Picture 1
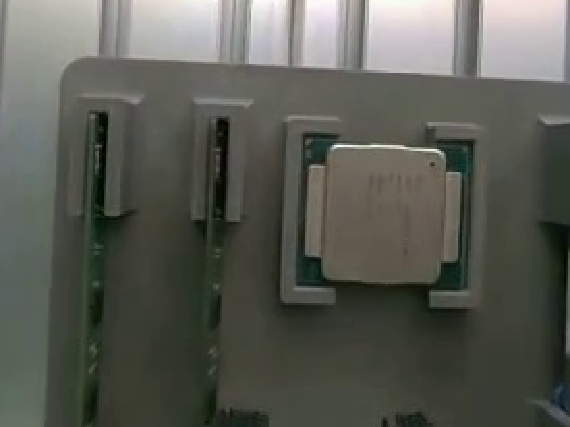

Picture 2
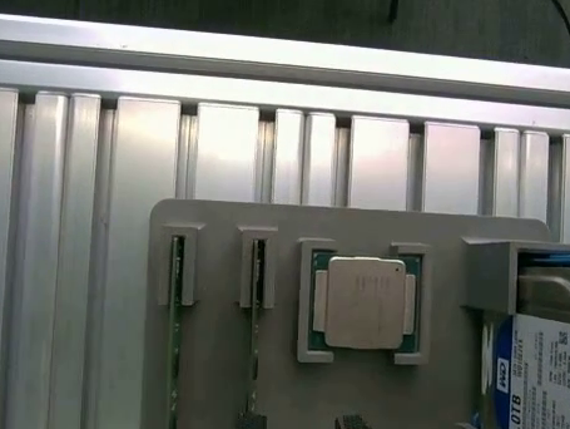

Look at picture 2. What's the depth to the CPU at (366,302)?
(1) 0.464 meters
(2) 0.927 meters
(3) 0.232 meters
(3)
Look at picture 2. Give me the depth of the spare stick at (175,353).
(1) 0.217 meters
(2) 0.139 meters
(1)
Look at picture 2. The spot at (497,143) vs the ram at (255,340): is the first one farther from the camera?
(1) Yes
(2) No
(1)
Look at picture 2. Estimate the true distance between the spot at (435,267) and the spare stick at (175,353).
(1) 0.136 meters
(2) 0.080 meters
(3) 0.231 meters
(1)
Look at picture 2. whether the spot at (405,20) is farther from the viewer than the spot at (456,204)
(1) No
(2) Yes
(2)
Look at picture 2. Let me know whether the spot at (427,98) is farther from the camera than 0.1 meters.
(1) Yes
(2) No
(1)
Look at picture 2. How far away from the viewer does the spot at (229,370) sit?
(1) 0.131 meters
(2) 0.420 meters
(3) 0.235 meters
(3)
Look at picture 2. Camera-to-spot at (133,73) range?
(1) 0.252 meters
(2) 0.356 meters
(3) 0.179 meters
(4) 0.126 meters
(1)
